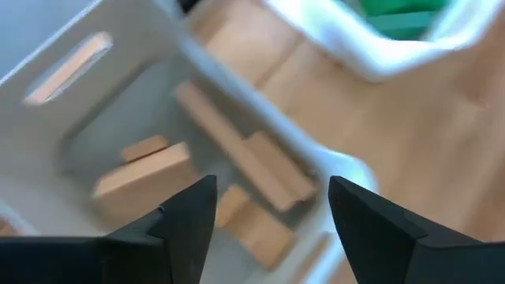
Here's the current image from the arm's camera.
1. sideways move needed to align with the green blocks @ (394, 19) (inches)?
For the green blocks @ (394, 19): 4.6 inches to the right.
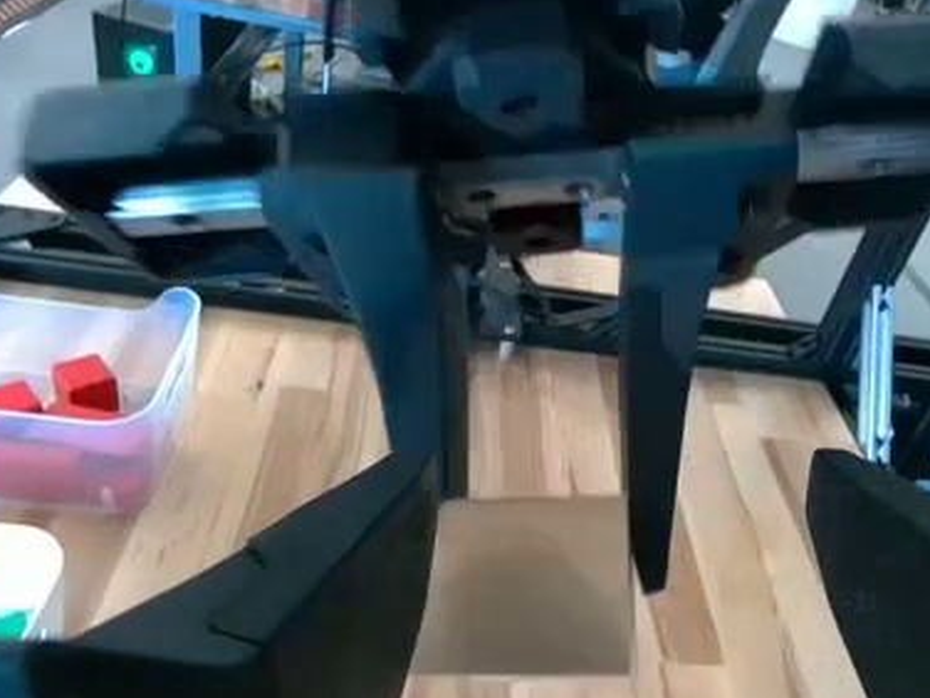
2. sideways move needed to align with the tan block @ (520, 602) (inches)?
For the tan block @ (520, 602): 0.6 inches to the left.
